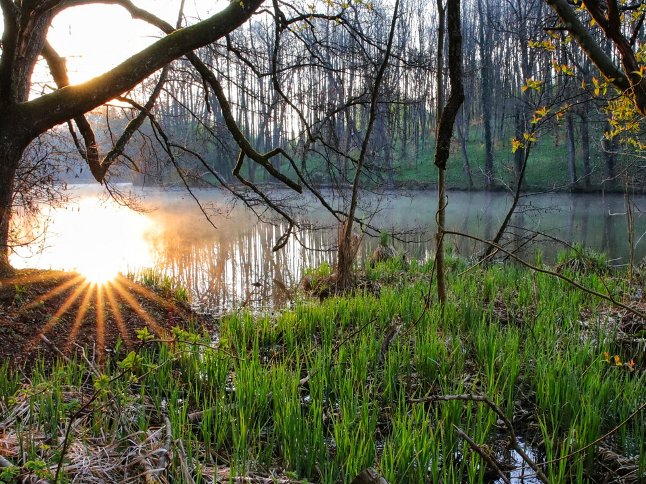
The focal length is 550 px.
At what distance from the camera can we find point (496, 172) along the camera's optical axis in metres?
31.1

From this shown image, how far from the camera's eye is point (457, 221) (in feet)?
61.0

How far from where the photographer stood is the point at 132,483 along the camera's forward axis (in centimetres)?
287

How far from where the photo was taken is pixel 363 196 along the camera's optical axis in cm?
2065

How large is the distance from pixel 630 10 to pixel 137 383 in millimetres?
4292

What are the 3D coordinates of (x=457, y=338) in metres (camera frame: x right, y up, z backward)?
(1.28, -0.91, -5.03)

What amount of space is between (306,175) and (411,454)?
5417 mm

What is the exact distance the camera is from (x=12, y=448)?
317cm

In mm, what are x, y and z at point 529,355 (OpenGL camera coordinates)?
(1858, -1018, -4683)

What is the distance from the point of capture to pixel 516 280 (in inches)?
338

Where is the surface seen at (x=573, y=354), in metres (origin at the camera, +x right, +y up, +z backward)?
(2.17, -0.98, -4.49)

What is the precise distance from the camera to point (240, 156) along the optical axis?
23.9ft

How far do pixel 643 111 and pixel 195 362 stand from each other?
150 inches

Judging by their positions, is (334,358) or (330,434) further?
(334,358)

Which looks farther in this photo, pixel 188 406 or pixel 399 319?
pixel 399 319

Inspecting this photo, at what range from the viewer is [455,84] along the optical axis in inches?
138

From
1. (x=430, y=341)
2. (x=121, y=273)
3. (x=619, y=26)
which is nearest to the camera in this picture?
(x=619, y=26)

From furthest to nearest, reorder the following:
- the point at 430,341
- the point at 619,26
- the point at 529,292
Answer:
the point at 529,292, the point at 430,341, the point at 619,26

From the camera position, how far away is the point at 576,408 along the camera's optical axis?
3565 mm

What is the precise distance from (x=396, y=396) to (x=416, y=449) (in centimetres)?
135

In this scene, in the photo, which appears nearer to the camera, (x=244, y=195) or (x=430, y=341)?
(x=430, y=341)

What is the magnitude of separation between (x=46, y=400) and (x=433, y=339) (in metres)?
3.12

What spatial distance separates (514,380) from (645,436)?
99cm
